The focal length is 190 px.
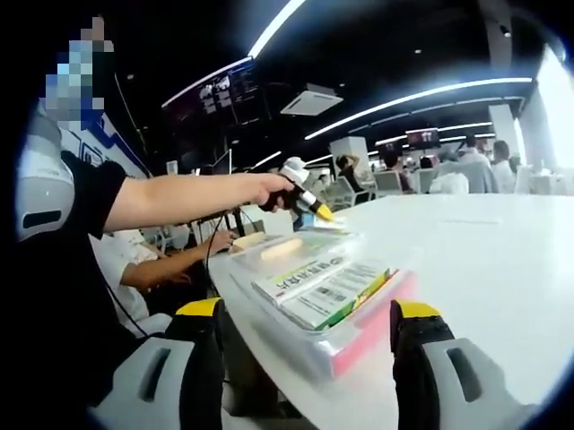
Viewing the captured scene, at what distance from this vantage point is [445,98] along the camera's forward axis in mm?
2782

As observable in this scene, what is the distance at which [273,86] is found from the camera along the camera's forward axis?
2592mm

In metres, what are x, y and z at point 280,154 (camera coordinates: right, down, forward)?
(-0.704, -1.733, 4.930)

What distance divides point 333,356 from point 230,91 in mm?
984

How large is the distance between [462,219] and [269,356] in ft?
1.937

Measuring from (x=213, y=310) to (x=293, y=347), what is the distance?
12.0 centimetres

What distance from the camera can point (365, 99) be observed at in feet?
10.944

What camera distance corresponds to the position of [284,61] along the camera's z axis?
1996mm

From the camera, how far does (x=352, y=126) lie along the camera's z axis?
14.623 ft

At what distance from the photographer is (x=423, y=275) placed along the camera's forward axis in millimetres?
238

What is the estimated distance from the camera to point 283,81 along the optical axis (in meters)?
2.503

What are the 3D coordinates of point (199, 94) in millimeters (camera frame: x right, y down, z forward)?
(-534, -620, 690)

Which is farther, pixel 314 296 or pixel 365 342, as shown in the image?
pixel 314 296

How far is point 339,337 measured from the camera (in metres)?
0.125

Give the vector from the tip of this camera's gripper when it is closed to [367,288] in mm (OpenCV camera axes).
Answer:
(48, 13, 42)

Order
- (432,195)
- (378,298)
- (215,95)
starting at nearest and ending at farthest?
1. (378,298)
2. (215,95)
3. (432,195)

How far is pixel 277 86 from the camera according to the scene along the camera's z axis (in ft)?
8.594

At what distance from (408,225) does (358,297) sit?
42.6 cm

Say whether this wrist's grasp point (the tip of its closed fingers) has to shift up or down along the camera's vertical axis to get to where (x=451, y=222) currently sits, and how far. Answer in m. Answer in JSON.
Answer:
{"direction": "up", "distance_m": 0.043}

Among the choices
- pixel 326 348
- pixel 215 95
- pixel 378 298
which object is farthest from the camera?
pixel 215 95

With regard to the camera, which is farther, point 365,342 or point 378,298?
point 378,298

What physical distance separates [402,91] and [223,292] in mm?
4317

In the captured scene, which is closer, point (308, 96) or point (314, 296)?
point (314, 296)

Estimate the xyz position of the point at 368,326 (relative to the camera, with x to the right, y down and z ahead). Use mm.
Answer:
(51, 89, 132)

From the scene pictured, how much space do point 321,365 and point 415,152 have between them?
427.6cm

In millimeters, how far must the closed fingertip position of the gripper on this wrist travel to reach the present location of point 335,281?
68

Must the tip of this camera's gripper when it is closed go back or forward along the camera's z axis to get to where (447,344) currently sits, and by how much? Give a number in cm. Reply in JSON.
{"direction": "back", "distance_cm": 7.7}
